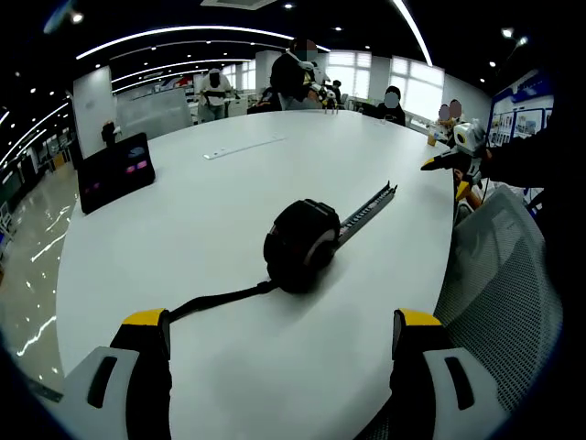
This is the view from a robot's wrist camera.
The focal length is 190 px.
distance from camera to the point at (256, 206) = 12.9 in
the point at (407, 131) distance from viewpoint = 51.9 in
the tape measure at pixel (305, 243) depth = 6.4 in
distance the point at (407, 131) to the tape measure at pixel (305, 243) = 68.9 in
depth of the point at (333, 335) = 6.6 in
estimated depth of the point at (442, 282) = 8.4 in
